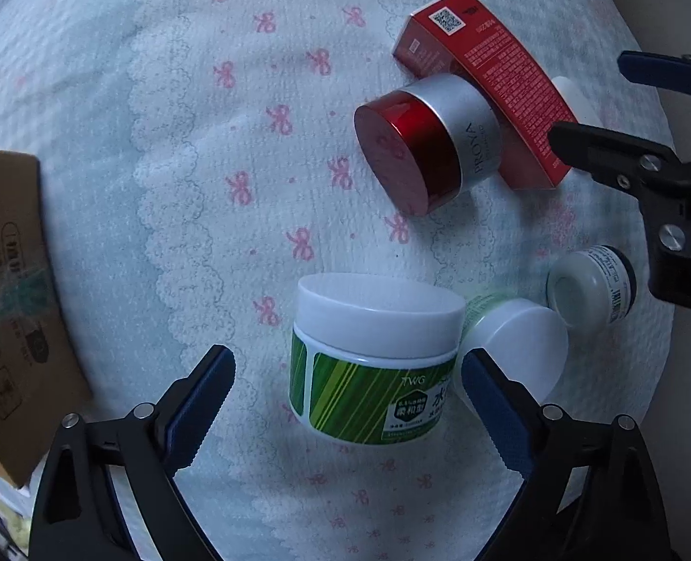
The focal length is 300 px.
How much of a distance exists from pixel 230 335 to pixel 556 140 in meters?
0.163

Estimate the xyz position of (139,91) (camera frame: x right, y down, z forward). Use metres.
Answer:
(-0.107, -0.095, 0.103)

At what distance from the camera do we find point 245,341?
0.458 feet

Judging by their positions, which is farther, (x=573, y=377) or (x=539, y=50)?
(x=573, y=377)

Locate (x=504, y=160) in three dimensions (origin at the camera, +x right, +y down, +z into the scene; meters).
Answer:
(0.080, -0.059, 0.126)

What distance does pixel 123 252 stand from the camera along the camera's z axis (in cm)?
12.2

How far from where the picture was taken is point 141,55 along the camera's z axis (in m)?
0.097

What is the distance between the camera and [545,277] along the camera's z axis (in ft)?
0.507

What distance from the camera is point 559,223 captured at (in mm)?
148

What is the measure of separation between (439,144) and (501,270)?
9.0cm

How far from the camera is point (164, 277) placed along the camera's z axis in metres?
0.128

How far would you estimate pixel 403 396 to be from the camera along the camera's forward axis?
0.090 metres

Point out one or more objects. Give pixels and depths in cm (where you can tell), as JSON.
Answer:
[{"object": "open cardboard box", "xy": [6, 301]}, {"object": "dark cap", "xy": [630, 275]}, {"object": "red box", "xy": [495, 83], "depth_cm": 9.1}, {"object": "white lid", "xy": [377, 328]}]

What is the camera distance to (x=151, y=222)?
0.398 ft

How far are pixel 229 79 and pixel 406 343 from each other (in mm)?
138

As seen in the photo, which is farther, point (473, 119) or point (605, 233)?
point (605, 233)

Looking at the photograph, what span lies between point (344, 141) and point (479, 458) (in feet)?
0.744
